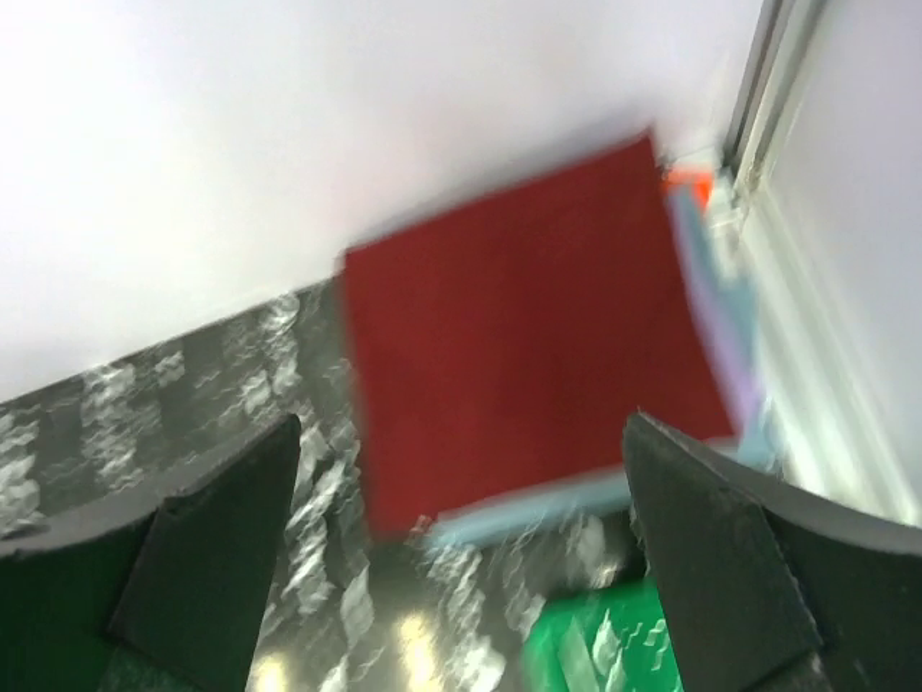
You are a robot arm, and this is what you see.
<question>How far are the pincers' tips from the maroon tee? Answer in millimeters.</question>
<answer>I estimate 260 millimetres.</answer>
